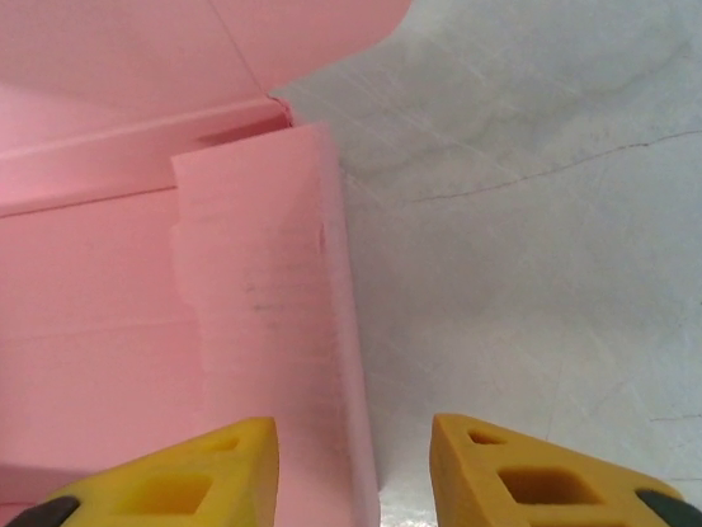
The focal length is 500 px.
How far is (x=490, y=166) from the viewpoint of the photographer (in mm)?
137

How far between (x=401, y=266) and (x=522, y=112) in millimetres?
53

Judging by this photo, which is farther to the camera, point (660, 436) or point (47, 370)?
point (47, 370)

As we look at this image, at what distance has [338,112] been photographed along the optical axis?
0.145 metres

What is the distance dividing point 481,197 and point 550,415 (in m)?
0.063

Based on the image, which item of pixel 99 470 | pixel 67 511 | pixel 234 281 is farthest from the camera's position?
pixel 99 470

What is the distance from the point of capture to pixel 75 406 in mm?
166

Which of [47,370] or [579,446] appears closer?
[579,446]

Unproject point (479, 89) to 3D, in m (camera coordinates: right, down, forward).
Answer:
(0.035, -0.048, 0.136)

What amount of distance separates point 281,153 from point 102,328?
0.316 ft

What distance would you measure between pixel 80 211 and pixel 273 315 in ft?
0.291

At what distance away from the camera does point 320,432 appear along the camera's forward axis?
0.389 feet

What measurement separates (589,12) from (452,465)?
0.121m

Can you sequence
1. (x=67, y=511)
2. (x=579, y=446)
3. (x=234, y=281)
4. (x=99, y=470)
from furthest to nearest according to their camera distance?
1. (x=99, y=470)
2. (x=579, y=446)
3. (x=234, y=281)
4. (x=67, y=511)

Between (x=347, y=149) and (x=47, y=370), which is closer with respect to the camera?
(x=347, y=149)

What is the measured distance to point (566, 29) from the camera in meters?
0.131

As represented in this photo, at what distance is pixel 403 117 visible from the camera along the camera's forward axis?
0.141 metres

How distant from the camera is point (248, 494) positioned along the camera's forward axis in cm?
7.0

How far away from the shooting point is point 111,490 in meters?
0.066

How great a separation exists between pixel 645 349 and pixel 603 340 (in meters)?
0.010

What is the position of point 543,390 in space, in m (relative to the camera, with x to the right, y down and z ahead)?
(0.053, 0.035, 0.137)

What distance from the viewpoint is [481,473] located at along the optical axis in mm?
69

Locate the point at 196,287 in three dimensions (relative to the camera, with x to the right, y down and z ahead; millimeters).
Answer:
(-36, 6, 116)
